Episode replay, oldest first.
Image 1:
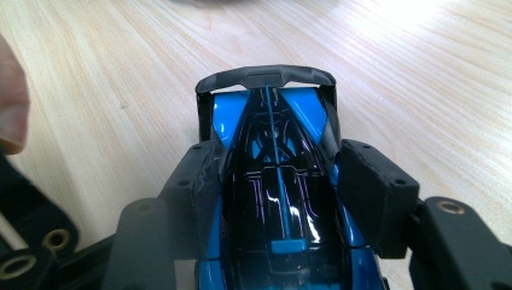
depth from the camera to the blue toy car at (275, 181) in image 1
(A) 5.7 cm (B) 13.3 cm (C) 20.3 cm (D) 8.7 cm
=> (D) 8.7 cm
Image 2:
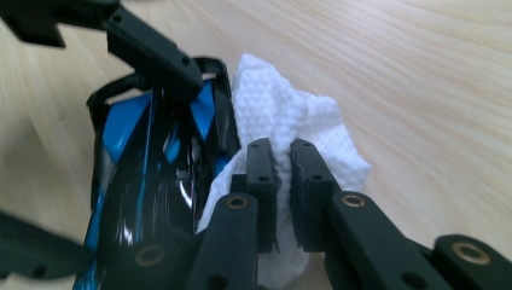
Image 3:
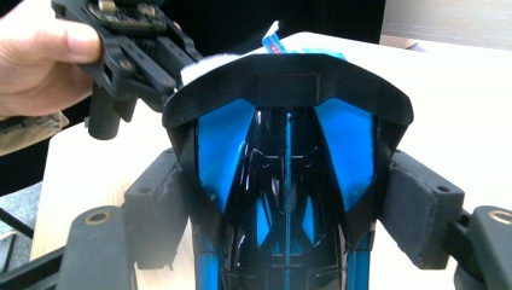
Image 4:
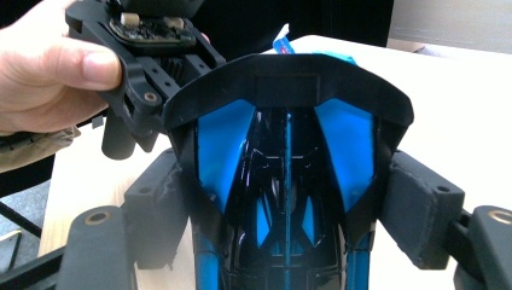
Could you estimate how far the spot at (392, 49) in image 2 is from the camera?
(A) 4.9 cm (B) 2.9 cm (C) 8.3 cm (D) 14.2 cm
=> (D) 14.2 cm
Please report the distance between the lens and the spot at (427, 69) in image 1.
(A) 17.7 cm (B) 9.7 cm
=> (A) 17.7 cm
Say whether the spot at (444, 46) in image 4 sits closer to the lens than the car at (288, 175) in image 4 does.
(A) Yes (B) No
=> (B) No
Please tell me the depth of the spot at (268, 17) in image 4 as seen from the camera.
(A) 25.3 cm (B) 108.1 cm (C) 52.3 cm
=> (B) 108.1 cm
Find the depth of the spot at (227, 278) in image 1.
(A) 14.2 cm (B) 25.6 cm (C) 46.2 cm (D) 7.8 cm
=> (D) 7.8 cm
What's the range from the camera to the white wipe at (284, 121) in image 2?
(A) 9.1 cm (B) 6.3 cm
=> (A) 9.1 cm
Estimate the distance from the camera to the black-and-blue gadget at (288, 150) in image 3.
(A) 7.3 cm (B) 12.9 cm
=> (A) 7.3 cm
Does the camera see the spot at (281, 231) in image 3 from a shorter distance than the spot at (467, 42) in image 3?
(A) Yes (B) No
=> (A) Yes
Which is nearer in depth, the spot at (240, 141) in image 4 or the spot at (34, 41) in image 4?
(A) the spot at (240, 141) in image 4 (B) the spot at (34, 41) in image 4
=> (A) the spot at (240, 141) in image 4
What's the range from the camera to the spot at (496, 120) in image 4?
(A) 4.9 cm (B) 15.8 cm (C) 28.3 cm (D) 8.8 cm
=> (C) 28.3 cm
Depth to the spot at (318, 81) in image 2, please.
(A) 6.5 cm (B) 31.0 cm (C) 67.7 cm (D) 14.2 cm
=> (D) 14.2 cm
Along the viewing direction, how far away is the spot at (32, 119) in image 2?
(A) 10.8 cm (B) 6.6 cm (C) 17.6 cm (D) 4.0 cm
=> (C) 17.6 cm
